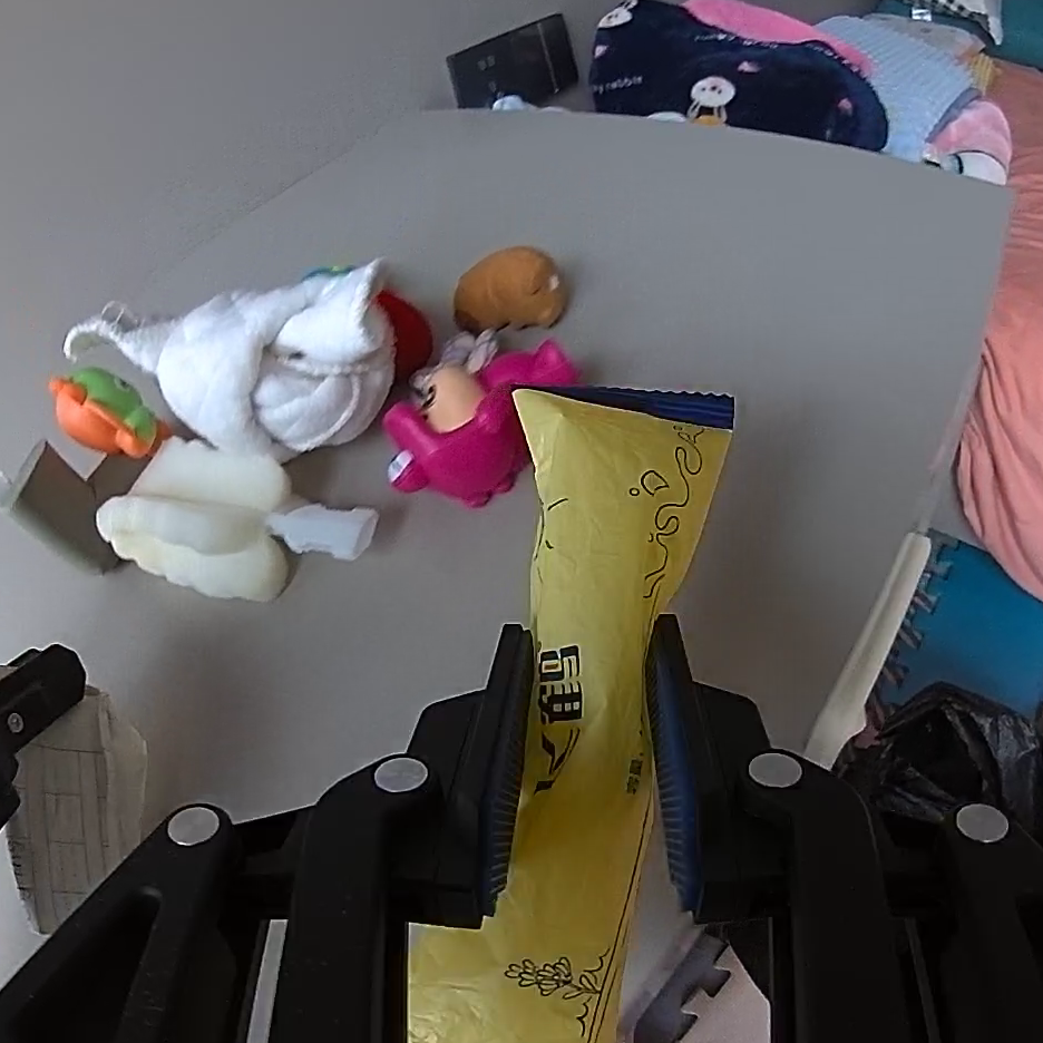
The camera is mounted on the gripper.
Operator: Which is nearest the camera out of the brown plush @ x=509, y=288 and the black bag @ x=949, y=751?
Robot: The nearer one is the brown plush.
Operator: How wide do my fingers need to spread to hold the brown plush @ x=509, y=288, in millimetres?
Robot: About 45 mm across.
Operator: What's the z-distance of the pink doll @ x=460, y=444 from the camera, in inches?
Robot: The pink doll @ x=460, y=444 sits about 7.8 in away.
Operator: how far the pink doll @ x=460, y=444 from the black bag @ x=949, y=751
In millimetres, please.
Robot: It comes to 693 mm.
